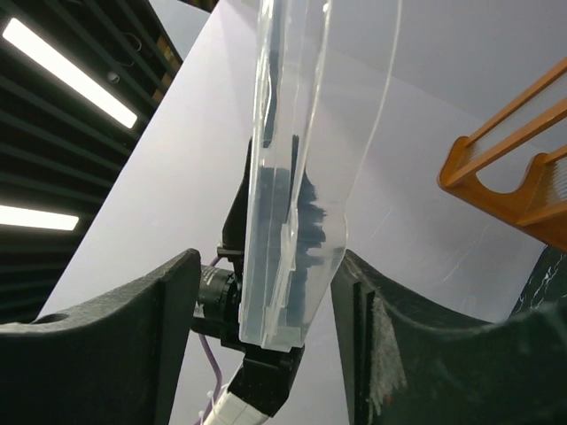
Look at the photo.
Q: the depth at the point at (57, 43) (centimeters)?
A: 194.0
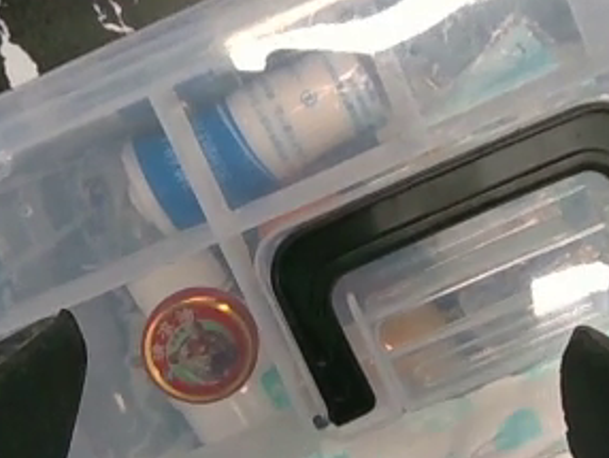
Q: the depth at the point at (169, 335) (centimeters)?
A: 18.1
